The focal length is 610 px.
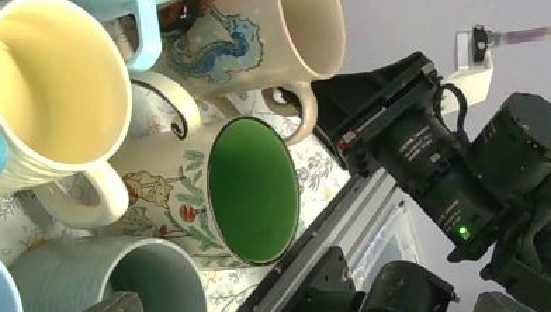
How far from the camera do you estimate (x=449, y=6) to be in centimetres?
72.4

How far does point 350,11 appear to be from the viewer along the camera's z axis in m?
0.783

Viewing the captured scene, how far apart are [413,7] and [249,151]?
0.401m

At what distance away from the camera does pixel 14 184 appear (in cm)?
33.5

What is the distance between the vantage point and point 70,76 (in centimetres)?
36.7

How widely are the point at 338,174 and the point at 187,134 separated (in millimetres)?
362

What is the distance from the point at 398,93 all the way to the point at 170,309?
233mm

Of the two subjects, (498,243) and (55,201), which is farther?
(498,243)

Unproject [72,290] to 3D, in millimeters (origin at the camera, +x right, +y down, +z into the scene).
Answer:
(-111, 74, 334)

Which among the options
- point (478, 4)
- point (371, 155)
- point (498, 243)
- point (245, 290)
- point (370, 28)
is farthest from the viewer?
point (370, 28)

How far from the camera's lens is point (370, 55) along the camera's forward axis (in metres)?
0.800

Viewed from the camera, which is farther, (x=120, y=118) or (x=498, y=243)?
(x=498, y=243)

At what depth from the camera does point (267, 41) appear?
41.3 cm

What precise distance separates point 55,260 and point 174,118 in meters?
0.113

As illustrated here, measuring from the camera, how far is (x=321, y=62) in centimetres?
45.6

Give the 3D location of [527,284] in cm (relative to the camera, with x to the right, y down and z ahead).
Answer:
(18.2, 9.2, 41.6)

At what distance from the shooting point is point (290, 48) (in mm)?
409

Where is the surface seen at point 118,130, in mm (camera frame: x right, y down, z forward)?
(-88, -14, 354)

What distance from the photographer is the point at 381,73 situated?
1.574 ft

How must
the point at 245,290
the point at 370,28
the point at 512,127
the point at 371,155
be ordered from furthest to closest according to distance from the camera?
1. the point at 370,28
2. the point at 245,290
3. the point at 371,155
4. the point at 512,127

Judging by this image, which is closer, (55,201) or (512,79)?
(55,201)

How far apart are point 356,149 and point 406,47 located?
348 millimetres

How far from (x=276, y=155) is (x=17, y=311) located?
0.213m
